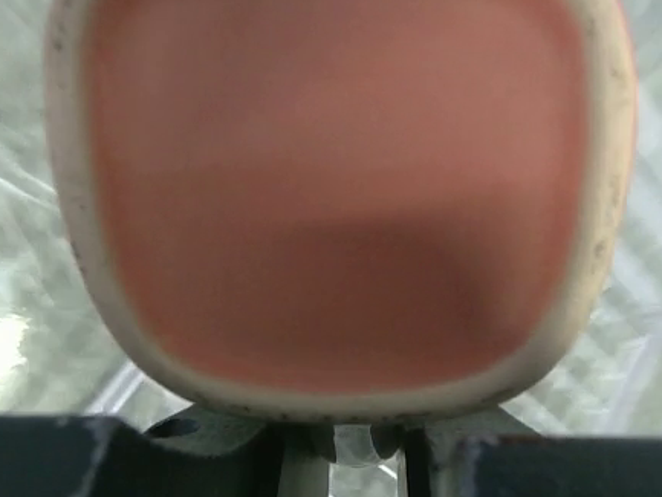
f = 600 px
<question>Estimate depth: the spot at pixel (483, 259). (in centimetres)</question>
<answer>7.3</answer>
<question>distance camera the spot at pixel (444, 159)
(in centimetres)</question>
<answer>7.0</answer>
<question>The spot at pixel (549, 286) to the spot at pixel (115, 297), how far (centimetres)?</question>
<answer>5.4</answer>
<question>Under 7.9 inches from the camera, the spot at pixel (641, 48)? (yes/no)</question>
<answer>No.</answer>
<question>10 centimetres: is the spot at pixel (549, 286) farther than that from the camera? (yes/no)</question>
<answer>No.</answer>
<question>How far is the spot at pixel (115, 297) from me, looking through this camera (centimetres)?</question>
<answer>7.7</answer>
